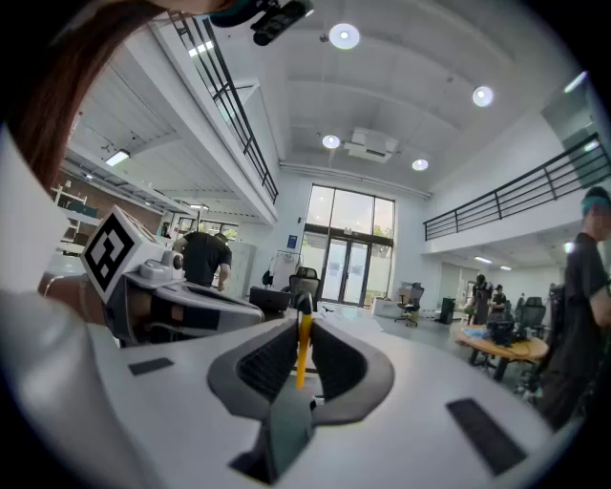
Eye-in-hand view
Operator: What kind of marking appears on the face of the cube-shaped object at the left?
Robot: A black-and-white square fiducial-style pattern
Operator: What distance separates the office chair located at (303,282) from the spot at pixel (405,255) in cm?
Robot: 409
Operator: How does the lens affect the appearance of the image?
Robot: The image has strong fisheye distortion, with straight lines appearing curved and the corners darkened.
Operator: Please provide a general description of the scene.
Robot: The photograph shows a spacious, white-walled indoor workspace with a high ceiling, railed upper levels and tall glass doors at the far end. A gripper with dark jaws occupies the foreground, with a slender yellow object visible between the jaws. Several people in dark clothing are present in the room, along with office chairs and a round wooden table.
